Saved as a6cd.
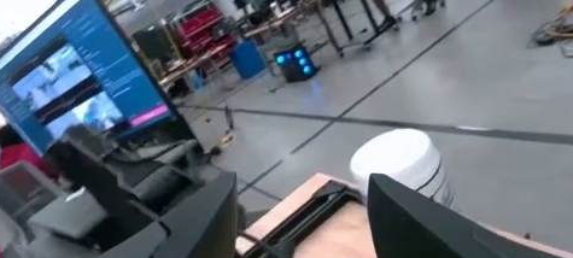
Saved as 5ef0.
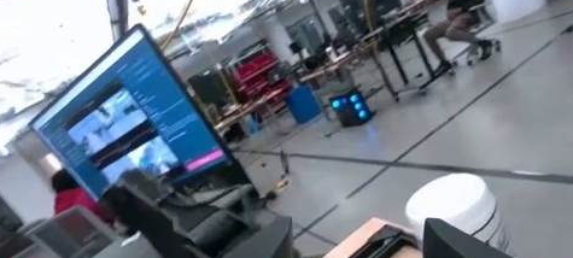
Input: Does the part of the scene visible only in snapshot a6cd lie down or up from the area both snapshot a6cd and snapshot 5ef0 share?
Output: down
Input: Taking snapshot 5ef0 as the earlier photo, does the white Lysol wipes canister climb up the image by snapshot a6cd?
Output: yes
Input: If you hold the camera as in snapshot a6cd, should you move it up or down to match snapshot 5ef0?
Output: up
